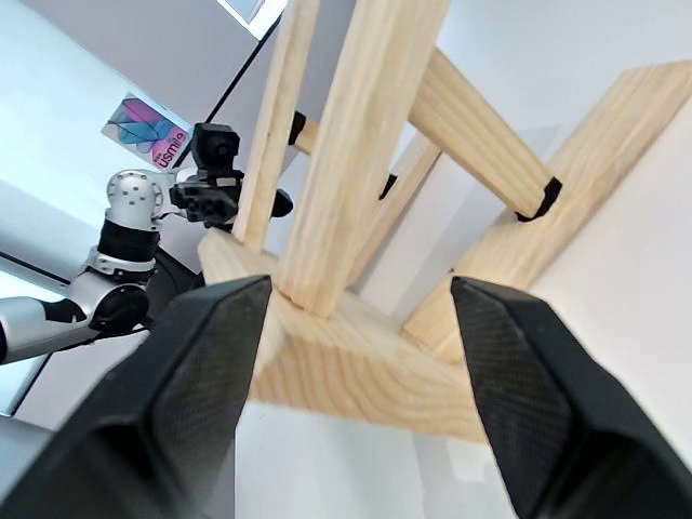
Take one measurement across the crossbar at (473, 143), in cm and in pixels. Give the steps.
True size ≈ 2.9 cm
Endpoints: (456, 161), (500, 117)
Size in the image = sqrt((500 - 456)^2 + (161 - 117)^2) = 62 px
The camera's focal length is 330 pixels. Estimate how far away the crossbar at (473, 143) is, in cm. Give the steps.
Depth = focal length * true size / size in the image = 330 * 2.9 / 62 = 15.4 cm
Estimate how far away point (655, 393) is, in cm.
13.4
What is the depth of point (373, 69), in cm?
11.2
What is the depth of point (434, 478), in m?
0.184
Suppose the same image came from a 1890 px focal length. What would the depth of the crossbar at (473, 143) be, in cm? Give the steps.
Depth = focal length * true size / size in the image = 1890 * 2.9 / 62 = 88.4 cm
